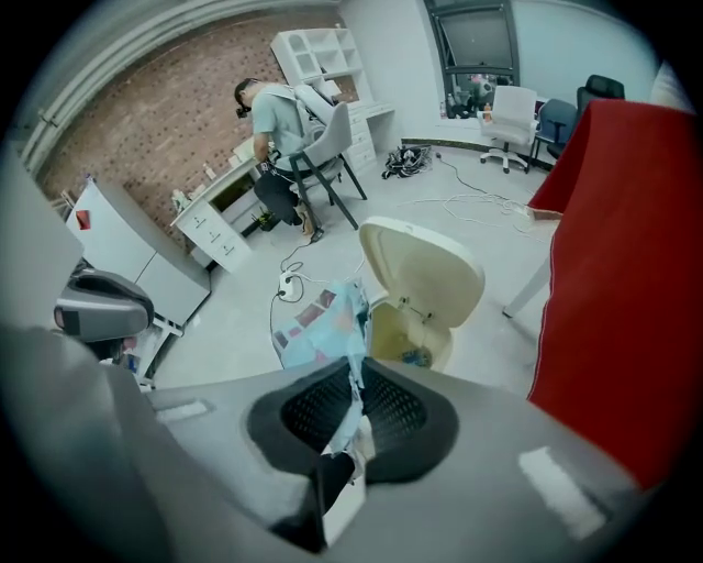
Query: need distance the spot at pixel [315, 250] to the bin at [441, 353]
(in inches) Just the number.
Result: 43.0
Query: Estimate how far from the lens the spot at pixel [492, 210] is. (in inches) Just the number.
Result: 36.5
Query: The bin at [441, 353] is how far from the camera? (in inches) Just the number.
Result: 11.8
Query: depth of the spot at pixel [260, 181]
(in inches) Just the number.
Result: 38.8
